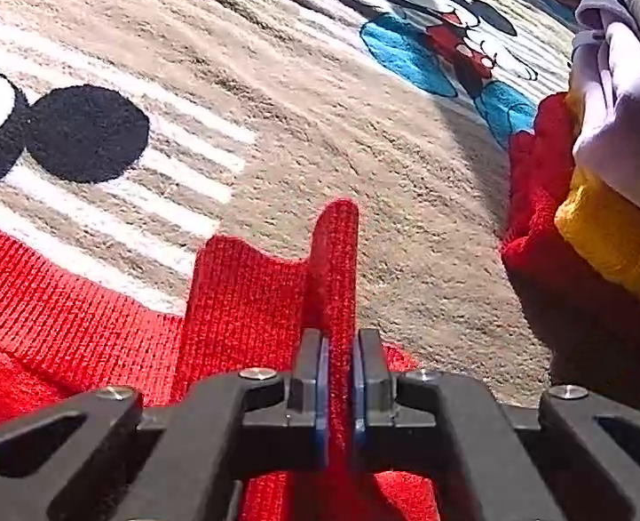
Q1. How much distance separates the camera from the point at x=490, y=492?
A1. approx. 70 mm

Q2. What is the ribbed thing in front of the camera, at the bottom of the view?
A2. It is a piece of red knitted fabric, possibly a garment.

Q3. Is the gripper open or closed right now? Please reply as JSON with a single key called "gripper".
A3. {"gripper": "closed"}

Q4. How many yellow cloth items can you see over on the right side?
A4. There is one yellow cloth item on the right.

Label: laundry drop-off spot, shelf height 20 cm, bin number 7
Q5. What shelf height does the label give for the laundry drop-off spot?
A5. 20 cm

